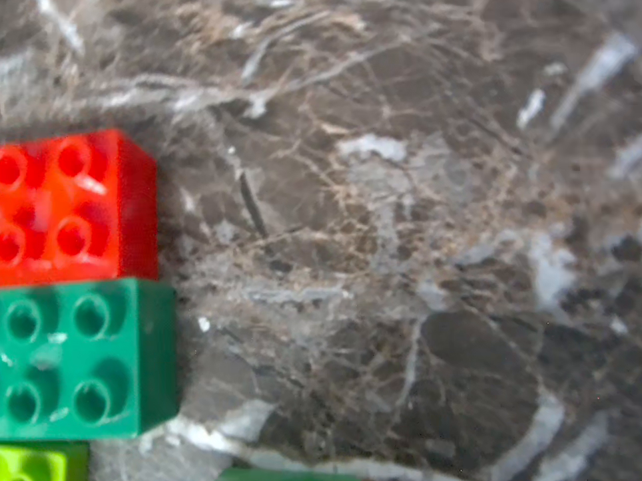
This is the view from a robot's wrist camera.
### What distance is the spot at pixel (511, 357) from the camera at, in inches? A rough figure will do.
~4 in

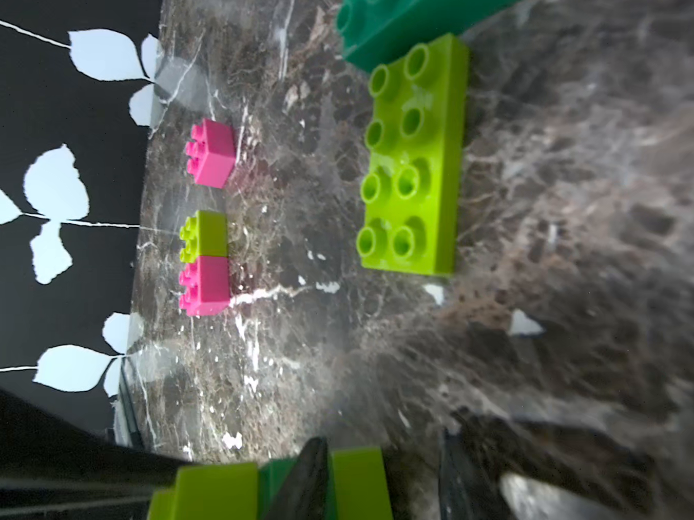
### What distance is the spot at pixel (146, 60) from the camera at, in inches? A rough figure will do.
~23 in

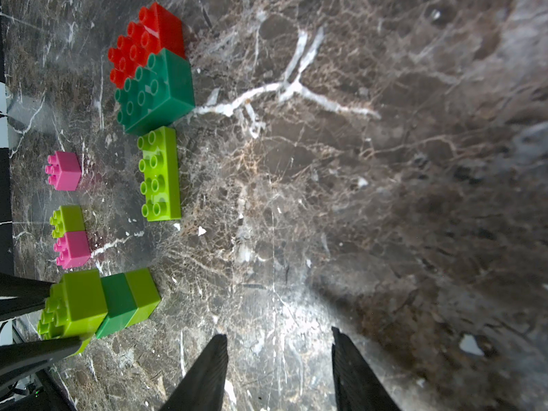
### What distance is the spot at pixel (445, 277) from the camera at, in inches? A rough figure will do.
~3 in

